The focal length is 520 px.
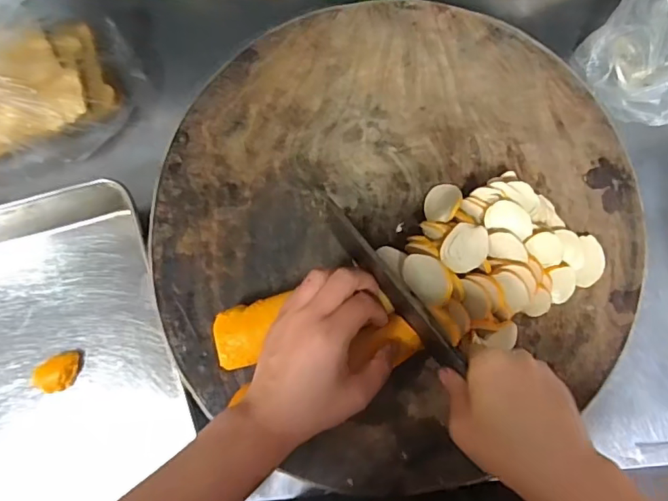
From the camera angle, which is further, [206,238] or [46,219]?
[46,219]

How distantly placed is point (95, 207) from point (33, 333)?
0.137 metres

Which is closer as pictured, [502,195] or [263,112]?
[502,195]

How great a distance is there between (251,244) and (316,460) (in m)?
0.199

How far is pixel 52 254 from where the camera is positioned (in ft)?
1.913

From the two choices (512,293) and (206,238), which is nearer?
(512,293)

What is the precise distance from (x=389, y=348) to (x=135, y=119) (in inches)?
15.14

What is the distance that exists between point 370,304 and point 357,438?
0.136 m

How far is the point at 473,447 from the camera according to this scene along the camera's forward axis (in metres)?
0.338

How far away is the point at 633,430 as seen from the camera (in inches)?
20.82

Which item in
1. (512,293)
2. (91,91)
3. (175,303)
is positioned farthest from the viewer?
(91,91)

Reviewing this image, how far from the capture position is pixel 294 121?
1.650 ft

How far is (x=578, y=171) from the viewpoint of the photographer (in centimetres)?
48.2

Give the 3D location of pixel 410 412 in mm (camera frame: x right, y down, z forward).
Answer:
(72, 146, 472)

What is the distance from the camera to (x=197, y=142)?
0.505 metres

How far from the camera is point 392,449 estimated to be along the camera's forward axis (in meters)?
0.468

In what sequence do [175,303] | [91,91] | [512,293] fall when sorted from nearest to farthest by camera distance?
[512,293]
[175,303]
[91,91]

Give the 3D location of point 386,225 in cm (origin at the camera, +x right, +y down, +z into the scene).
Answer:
(5.3, -2.4, 48.8)

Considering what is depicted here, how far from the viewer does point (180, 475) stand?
1.180 ft

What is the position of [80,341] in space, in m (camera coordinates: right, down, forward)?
(-0.249, 0.090, 0.574)

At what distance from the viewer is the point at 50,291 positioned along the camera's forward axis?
22.76 inches

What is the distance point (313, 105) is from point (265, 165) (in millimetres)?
75

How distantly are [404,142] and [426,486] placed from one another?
317 millimetres
